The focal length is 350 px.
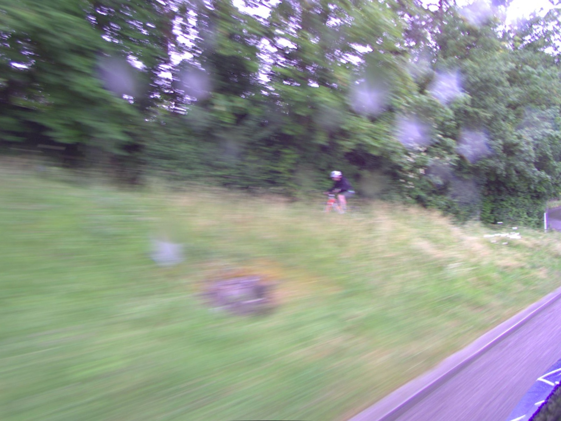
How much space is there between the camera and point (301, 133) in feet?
37.4

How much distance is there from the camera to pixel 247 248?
19.4ft

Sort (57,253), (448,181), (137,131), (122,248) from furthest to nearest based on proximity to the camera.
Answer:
1. (448,181)
2. (137,131)
3. (122,248)
4. (57,253)

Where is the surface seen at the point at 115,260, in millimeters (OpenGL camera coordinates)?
(-2128, -616, -4429)

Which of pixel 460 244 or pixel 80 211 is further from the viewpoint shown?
pixel 460 244

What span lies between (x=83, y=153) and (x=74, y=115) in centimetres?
298

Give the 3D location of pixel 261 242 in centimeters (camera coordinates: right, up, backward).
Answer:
(-34, -55, -608)

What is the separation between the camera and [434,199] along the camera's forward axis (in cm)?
1527

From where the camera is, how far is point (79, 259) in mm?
4190

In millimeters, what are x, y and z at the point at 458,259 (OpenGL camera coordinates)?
(2749, -725, -5489)

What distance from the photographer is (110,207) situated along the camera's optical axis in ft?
18.0

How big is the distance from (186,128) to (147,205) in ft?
16.5

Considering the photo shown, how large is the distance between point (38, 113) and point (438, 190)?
1547 cm

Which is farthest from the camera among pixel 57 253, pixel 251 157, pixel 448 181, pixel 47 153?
pixel 448 181

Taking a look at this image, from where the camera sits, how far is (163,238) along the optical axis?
534cm

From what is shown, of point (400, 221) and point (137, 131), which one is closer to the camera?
point (400, 221)

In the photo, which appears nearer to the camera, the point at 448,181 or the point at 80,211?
the point at 80,211

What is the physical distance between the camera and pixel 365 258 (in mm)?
6786

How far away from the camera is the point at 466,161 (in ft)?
49.5

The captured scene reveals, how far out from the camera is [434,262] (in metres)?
6.36

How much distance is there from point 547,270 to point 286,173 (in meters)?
7.63

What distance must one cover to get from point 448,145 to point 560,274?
371 inches

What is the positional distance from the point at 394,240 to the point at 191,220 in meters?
4.23
